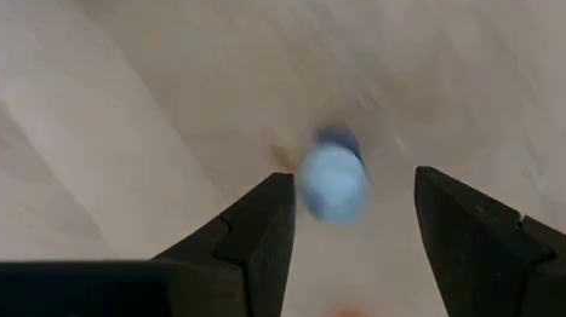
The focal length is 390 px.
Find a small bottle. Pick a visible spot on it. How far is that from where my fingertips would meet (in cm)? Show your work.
Where the fingertips would meet: at (356, 180), depth ≈ 10.9 cm
Small bottle: at (331, 178), depth ≈ 11.6 cm
Forward = object depth - fingertip depth = 11.6 - 10.9 = 0.7 cm
Right of the fingertips ≈ -0.7 cm
Down from the fingertips ≈ 0.1 cm
Straight-line distance = √(forward² + right² + down²) = √(0.7² + (-0.7)² + 0.1²) = 1.0 cm
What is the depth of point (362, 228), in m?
0.137
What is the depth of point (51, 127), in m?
0.135
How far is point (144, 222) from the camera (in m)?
0.140
